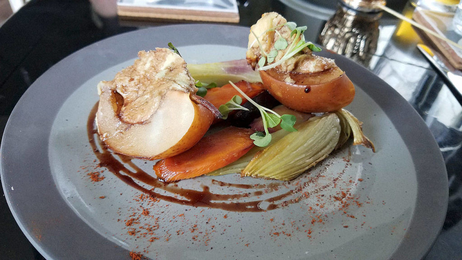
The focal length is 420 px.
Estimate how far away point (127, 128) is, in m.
0.248
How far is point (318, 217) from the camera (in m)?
0.228
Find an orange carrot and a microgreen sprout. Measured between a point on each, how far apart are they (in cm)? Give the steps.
Orange carrot: at (207, 155), depth ≈ 24.9 cm
Microgreen sprout: at (265, 117), depth ≈ 26.0 cm
Offset in the image plane ≈ 4.2 cm
Depth offset = 26.0 - 24.9 = 1.1 cm
Total distance = sqrt(offset in the image plane^2 + depth offset^2) = sqrt(4.2^2 + 1.1^2) = 4.3 cm
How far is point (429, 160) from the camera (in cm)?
25.1
